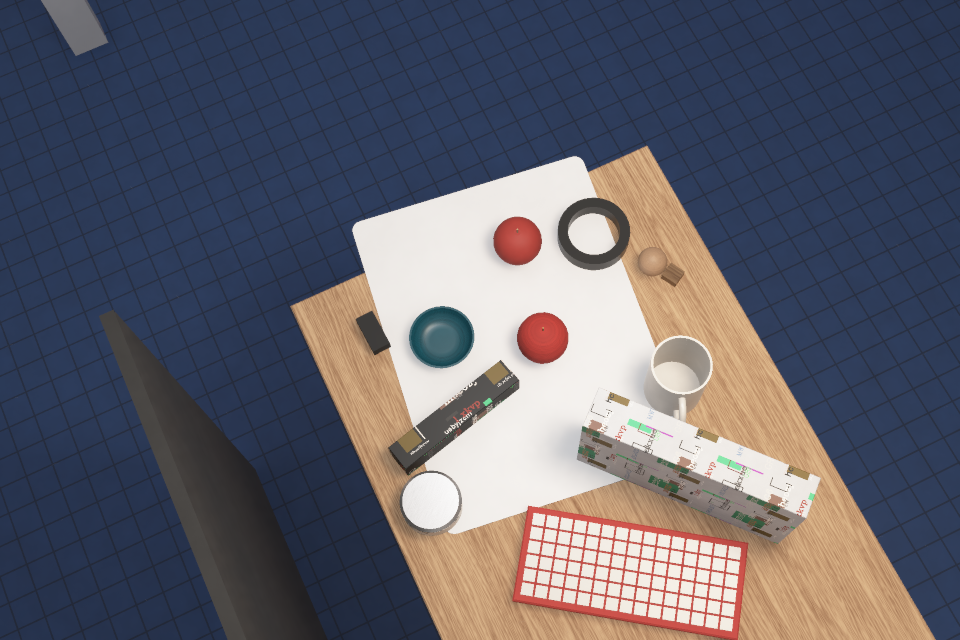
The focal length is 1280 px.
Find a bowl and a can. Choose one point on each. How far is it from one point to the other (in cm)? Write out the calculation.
Bowl: pixel (441, 337), depth ≈ 185.0 cm
Can: pixel (431, 503), depth ≈ 173.9 cm
Offset in the image plane ≈ 22.4 cm
Depth offset = 185.0 − 173.9 = 11.1 cm
Distance = √(offset in the image plane² + depth offset²) = √(22.4² + 11.1²) = 25.0 cm
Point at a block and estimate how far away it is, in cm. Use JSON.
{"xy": [672, 274], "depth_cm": 186.4}
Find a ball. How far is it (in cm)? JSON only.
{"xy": [652, 261], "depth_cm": 184.2}
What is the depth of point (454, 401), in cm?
177.7
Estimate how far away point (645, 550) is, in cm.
172.7
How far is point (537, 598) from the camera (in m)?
1.713
